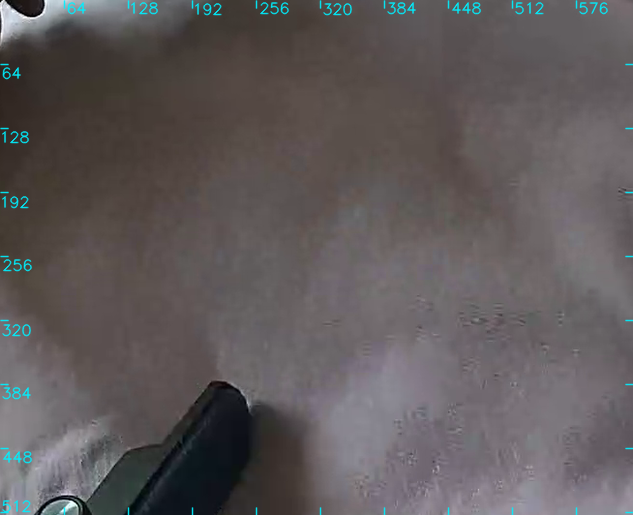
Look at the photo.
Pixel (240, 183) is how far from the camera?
About 15.5 cm.

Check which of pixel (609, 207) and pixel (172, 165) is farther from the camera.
Pixel (172, 165).

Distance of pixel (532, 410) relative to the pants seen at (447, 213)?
About 4.9 cm.

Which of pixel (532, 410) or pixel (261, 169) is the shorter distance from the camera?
Pixel (532, 410).

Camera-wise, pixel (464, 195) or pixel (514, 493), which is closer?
Pixel (514, 493).

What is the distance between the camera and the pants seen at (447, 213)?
About 13.3 cm.

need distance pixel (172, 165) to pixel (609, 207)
About 11.6 cm.

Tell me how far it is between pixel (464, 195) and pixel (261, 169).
About 5.3 cm.

